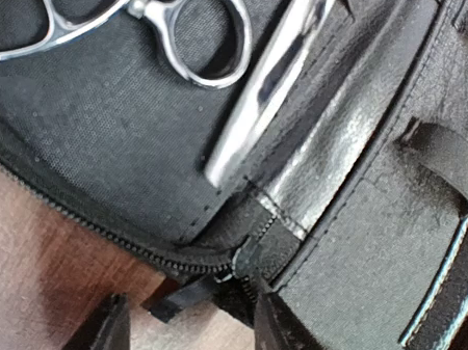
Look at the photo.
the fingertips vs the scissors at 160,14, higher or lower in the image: Lower.
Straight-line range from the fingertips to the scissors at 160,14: 82 mm.
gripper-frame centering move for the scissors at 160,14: 8 mm to the left; 78 mm up.
